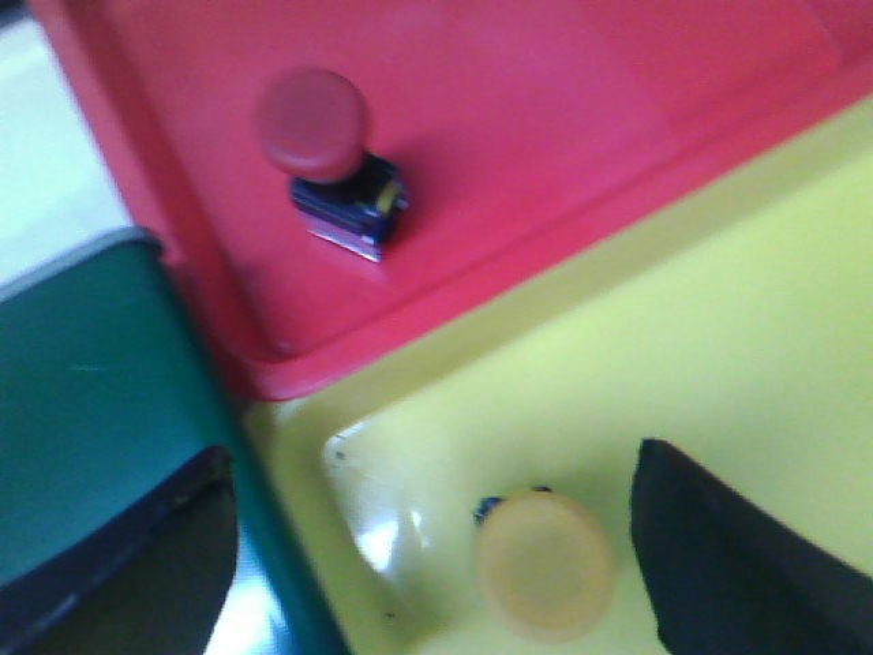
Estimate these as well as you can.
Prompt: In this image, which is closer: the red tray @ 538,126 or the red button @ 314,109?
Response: the red button

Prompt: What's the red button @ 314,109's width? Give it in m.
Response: about 0.036 m

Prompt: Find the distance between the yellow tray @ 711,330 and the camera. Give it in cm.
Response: about 27.2 cm

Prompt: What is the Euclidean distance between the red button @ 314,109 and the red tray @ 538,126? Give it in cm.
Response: about 12.0 cm

